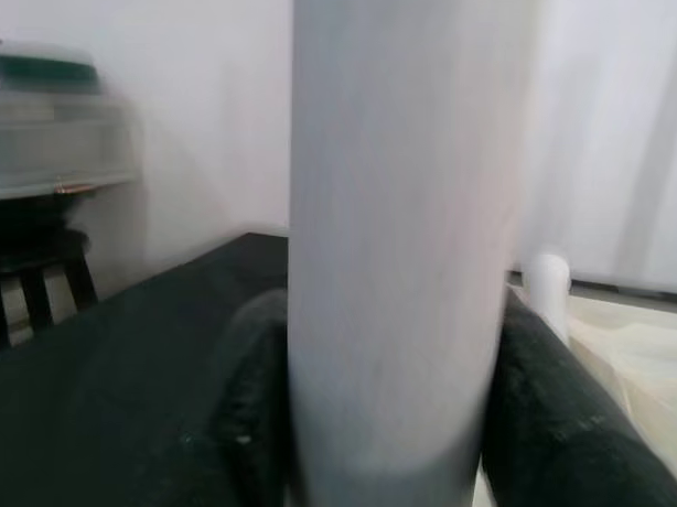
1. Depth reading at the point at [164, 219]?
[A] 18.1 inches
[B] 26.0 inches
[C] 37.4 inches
C
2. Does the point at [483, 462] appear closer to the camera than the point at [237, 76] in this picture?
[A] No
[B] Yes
B
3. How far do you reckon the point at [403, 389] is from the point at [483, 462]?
0.9 inches
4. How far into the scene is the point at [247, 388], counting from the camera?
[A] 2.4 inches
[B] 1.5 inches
A
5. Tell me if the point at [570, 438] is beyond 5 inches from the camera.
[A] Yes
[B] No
B
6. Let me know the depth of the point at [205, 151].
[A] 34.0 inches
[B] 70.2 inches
A
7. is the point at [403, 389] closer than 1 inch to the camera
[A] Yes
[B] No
B
